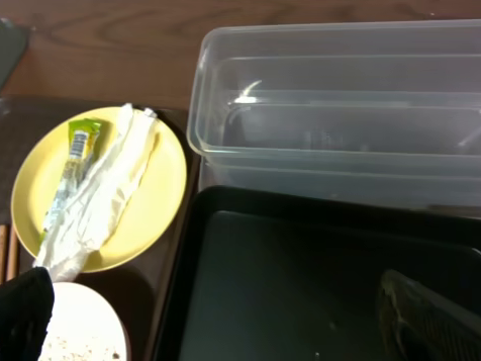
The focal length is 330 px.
To reach the shallow black tray seen at x=286, y=256, the hand has to go right.
From the hand's current position, the plate seen at x=156, y=199 is to the left.
The along-axis distance from the fingertips to the shallow black tray seen at x=286, y=256 works out to 17 cm.
In the gripper's forward direction, the gap from the tips to the plate seen at x=156, y=199 measures 23 cm.
